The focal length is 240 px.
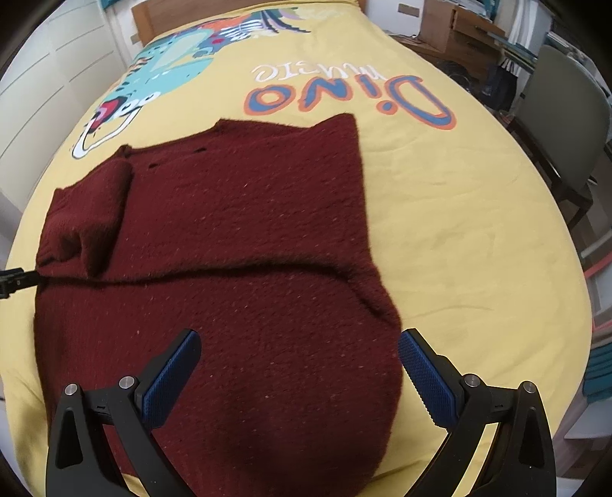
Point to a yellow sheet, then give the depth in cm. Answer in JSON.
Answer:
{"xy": [478, 237], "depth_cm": 20.1}

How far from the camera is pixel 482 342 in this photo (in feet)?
0.53

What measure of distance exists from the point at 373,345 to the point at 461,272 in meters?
0.12

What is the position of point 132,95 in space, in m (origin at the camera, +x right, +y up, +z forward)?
(-0.532, 0.518, 0.453)

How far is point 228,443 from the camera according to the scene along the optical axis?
13.8 centimetres

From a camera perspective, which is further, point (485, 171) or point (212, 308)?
point (485, 171)

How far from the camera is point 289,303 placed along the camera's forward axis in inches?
7.20

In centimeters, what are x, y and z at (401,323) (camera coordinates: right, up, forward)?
(7.9, -5.1, 17.3)

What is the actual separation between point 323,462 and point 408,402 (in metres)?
0.08

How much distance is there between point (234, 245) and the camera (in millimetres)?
194

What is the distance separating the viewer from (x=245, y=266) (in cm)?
18.9

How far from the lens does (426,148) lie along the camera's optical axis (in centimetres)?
25.1

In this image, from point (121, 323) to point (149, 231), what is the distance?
0.10 meters

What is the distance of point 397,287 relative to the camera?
189 mm

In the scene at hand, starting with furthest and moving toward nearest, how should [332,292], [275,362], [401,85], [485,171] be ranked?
1. [401,85]
2. [485,171]
3. [332,292]
4. [275,362]

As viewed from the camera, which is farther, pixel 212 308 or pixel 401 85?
pixel 401 85

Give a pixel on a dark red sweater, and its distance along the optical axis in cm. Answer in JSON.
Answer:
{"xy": [237, 244], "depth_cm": 19.4}

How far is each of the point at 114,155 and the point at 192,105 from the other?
6.71 inches

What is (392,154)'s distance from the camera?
0.25 meters

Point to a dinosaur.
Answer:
(173, 58)
